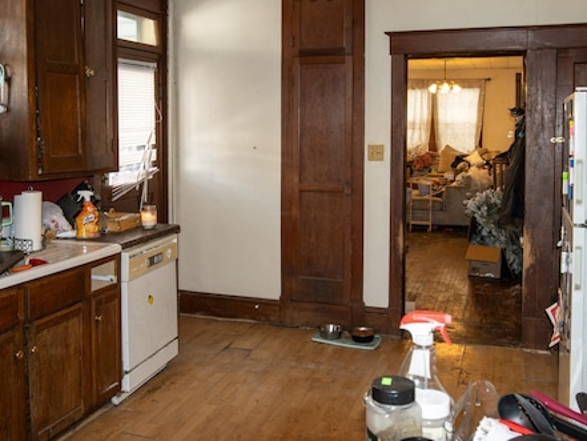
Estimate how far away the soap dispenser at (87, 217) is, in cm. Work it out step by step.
Edges: (87, 190), (87, 239)
Real size ~ 26.7 cm
Size in the image = 239 - 190 = 49 px
Focal length ~ 620 px
Distance = focal length * real size / size in the image = 620 * 26.7 / 49 = 337.8 cm
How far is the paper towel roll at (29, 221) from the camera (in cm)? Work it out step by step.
Edges: (28, 190), (28, 252)
Real size ~ 30.7 cm
Size in the image = 252 - 190 = 62 px
Distance = focal length * real size / size in the image = 620 * 30.7 / 62 = 307.0 cm
